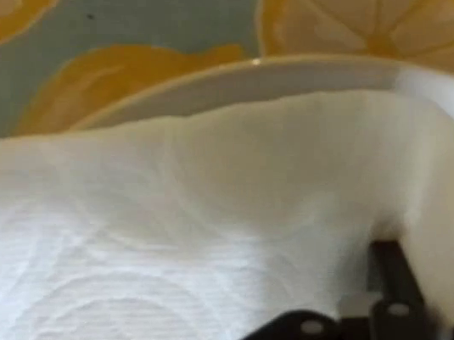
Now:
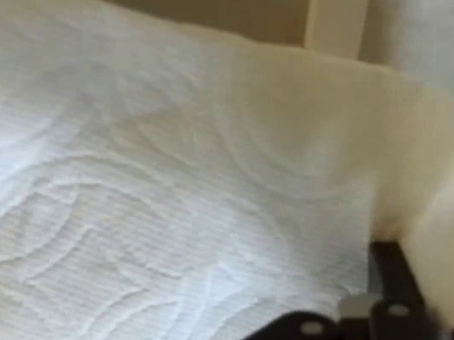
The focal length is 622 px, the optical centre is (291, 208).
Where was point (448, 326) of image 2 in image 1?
on the gripper
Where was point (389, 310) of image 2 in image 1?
on the gripper
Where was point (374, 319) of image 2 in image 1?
on the gripper
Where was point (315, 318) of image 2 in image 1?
on the gripper
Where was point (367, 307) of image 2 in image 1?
on the gripper
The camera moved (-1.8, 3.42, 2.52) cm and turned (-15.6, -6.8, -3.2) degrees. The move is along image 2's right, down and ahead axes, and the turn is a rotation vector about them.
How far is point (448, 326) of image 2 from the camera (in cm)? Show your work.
Same point in image 1: it moves with the camera, so can't triangulate
Estimated depth ≈ 12.4 cm
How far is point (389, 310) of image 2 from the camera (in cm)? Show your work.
Same point in image 1: it moves with the camera, so can't triangulate
Estimated depth ≈ 12.8 cm
